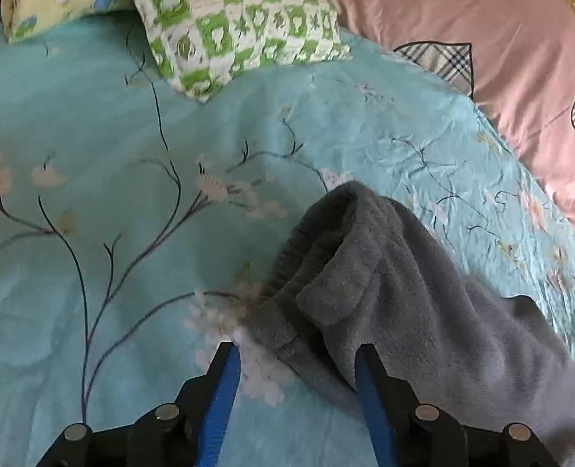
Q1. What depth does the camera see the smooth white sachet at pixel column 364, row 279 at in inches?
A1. Smooth white sachet not visible

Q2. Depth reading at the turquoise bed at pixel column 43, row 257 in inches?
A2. Around 5.7 inches

